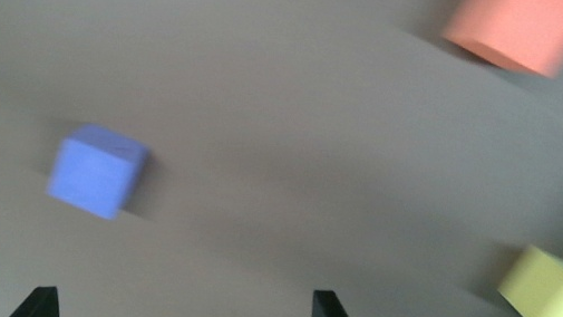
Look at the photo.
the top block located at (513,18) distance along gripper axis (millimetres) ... 181
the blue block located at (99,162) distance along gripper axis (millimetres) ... 225
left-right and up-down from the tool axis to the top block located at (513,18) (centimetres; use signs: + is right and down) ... 24.1, -13.5
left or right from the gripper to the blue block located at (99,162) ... left
